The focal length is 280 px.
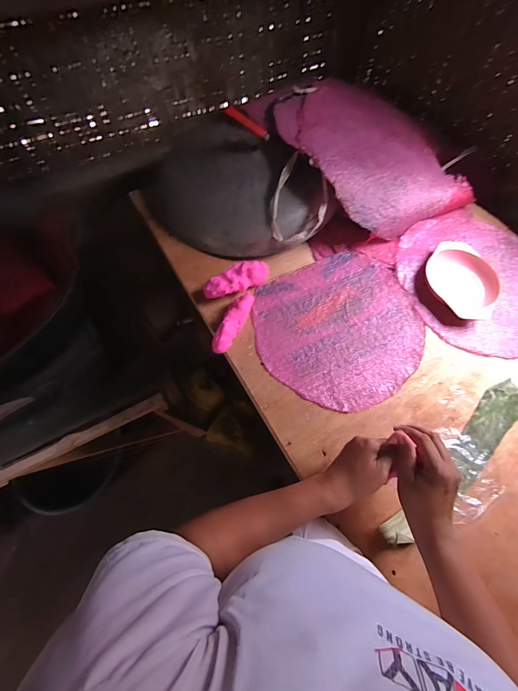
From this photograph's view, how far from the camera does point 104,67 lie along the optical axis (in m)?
0.751

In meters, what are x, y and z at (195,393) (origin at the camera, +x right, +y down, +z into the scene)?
(-0.316, 0.238, 1.391)

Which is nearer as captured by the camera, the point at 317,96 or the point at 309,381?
the point at 309,381

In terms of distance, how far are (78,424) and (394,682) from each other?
81.6cm

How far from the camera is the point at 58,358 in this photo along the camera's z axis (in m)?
0.680

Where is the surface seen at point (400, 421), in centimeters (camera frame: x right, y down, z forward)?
(24.5, 13.2, 48.5)

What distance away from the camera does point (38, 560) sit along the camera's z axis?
4.131 ft

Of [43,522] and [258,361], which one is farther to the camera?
[43,522]

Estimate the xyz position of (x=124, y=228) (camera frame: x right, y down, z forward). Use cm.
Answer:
(-59.2, -51.7, 123.5)

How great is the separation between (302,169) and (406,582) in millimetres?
741

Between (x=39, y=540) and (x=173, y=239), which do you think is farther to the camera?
(x=39, y=540)

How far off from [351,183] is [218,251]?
30.5cm

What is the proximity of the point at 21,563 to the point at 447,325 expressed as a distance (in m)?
1.839

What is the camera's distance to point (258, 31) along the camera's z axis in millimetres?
836

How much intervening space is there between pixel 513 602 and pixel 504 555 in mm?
57

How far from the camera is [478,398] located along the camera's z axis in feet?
1.654

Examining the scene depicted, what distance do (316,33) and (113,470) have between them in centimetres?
173.1

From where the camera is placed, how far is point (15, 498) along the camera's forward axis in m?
1.106

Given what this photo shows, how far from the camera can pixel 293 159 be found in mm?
584

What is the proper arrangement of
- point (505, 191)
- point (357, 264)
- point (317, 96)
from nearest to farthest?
point (357, 264) < point (317, 96) < point (505, 191)

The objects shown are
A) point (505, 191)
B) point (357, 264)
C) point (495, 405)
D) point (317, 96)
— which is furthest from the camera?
point (505, 191)

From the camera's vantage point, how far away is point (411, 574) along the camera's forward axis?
1.320 feet

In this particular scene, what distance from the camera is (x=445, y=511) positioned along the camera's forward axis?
33.7 centimetres
